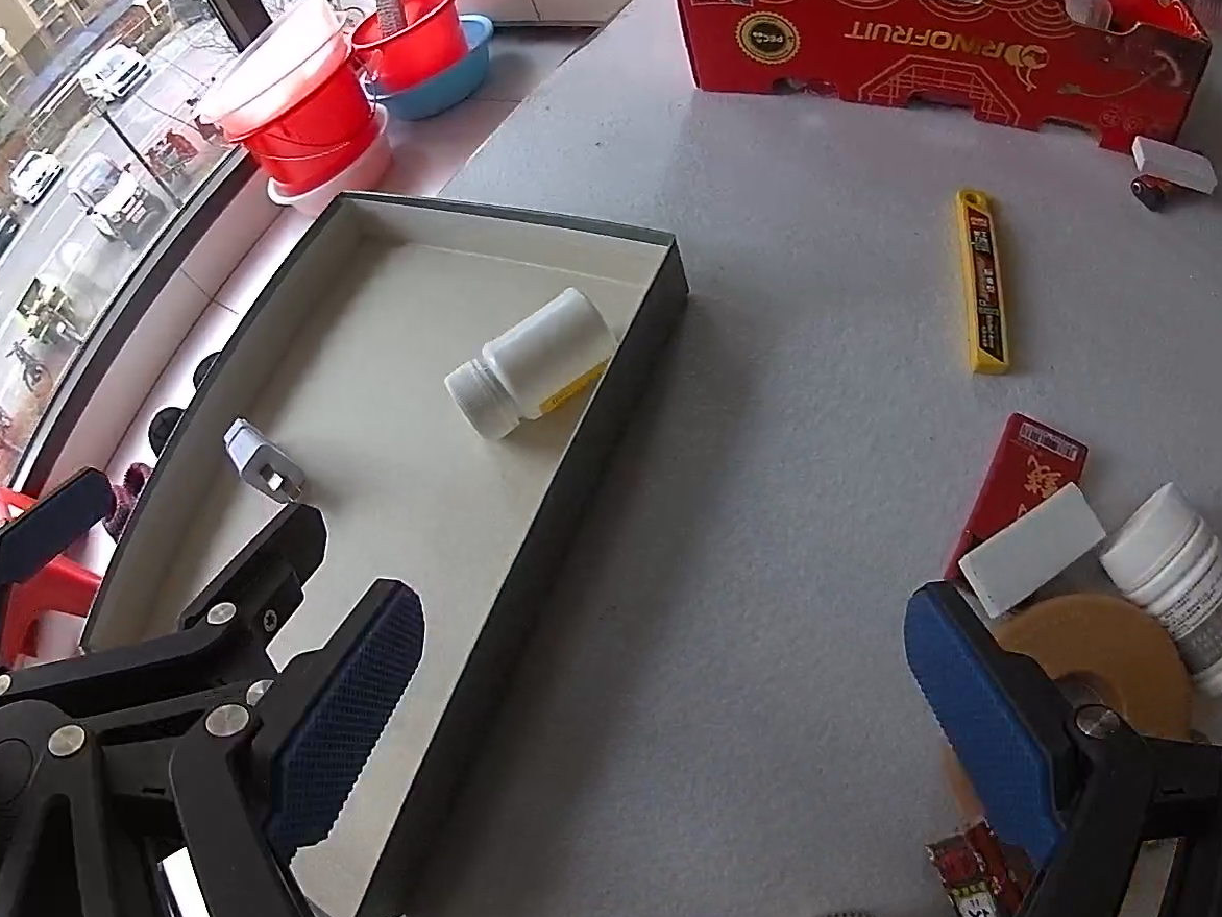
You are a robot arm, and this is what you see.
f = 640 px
Side to side, the width of the white pill bottle seen at column 537, row 363 is about 33 mm.
Taking its longest dimension, the white pill bottle seen at column 537, row 363 measures about 61 mm.
Between the yellow utility knife seen at column 982, row 280 and the red packet seen at column 1027, row 483, the object deeper in the scene is the yellow utility knife.
Of the white block seen at column 1032, row 551 and the pale blue plug adapter seen at column 261, row 462, the one sitting further away is the pale blue plug adapter.
Measured from the camera, the farther of the brown tape roll seen at column 1099, row 671 and the white pill bottle seen at column 537, row 363 is the white pill bottle.
The red cardboard box seen at column 938, row 29 has a depth from the camera of 261 mm.
